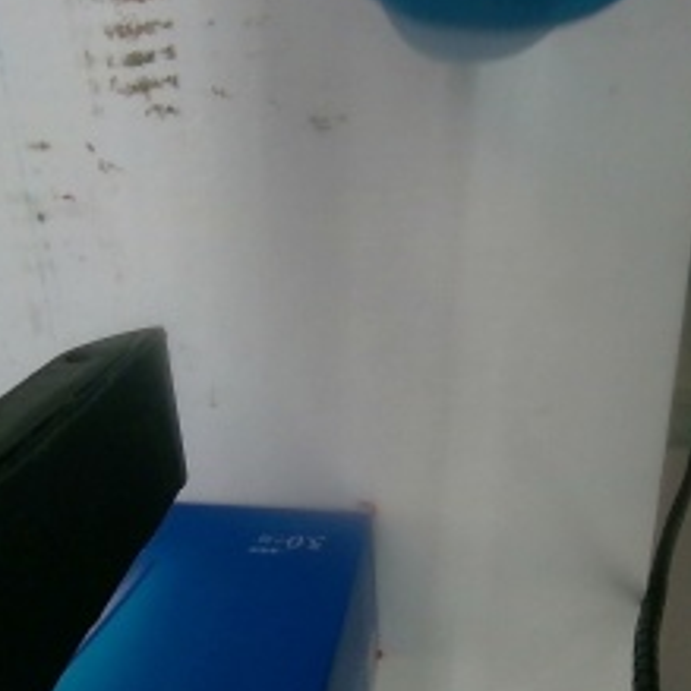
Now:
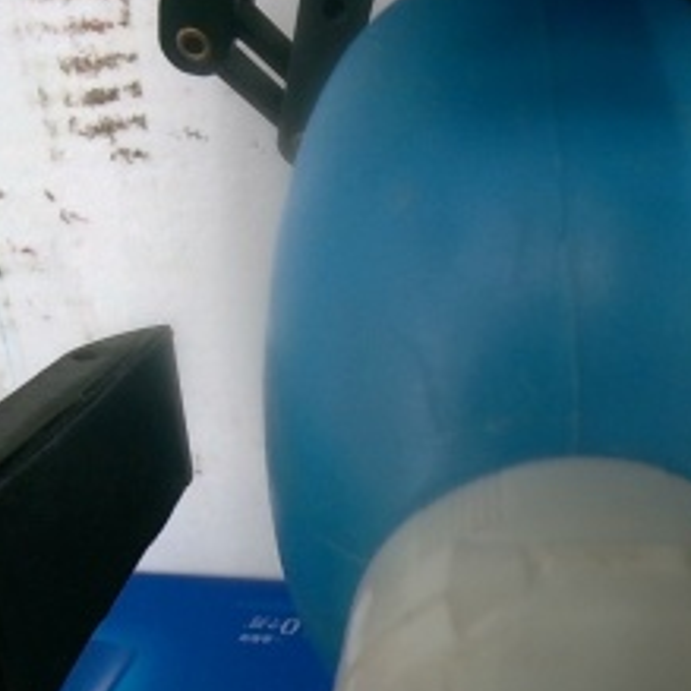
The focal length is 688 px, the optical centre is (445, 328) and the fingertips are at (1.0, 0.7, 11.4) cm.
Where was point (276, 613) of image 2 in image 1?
[281, 531]
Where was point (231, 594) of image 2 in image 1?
[241, 518]
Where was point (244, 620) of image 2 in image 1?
[253, 536]
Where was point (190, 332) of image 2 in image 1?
[211, 272]
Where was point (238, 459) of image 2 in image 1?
[250, 392]
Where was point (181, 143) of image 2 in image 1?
[208, 100]
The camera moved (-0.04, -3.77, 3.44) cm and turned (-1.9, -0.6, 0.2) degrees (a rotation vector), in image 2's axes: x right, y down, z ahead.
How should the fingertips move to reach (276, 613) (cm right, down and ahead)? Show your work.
Match in image 1: (281, 531)
Lens distortion: small
Without the rotation = (281, 531) rotated by (1.9, 0.6, -0.2) degrees = (291, 507)
Disparity in y = 507 − 613 = -106 px
Pixels from centre = 507 − 328 = 179 px
Depth = (focal length × move down − pixels from centre × move ahead) / disparity = (688 × (-3.77) − 179 × 3.44) / (-106) = (-2593.76 − 615.76) / (-106) = -3209.52 / (-106) = 30.3 cm
Right of the camera = (x − centre x) × depth / focal length = (276 − 445) × 30.3 / 688 = -7.4 cm
Down from the camera = (y − centre y) × depth / focal length = (613 − 328) × 30.3 / 688 = 12.6 cm
From the fingertips = (right, down, depth) − fingertips = (-7.4, 12.6, 30.3) − (1.0, 0.7, 11.4) = (-8.4, 11.9, 18.9) cm
Between the fingers? no
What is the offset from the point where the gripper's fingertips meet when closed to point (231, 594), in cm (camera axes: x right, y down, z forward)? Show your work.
Match in image 1: (241, 518)
Lens distortion: small
Without the rotation = (241, 518) rotated by (1.9, 0.6, -0.2) degrees = (251, 494)
Disparity in y = 494 − 594 = -100 px
Pixels from centre = 494 − 328 = 166 px
Depth = (focal length × move down − pixels from centre × move ahead) / disparity = (688 × (-3.77) − 166 × 3.44) / (-100) = (-2593.76 − 571.04) / (-100) = -3164.8 / (-100) = 31.6 cm
Right of the camera = (x − centre x) × depth / focal length = (231 − 445) × 31.6 / 688 = -9.8 cm
Down from the camera = (y − centre y) × depth / focal length = (594 − 328) × 31.6 / 688 = 12.2 cm
From the fingertips = (right, down, depth) − fingertips = (-9.8, 12.2, 31.6) − (1.0, 0.7, 11.4) = (-10.8, 11.5, 20.2) cm
Between the fingers? no
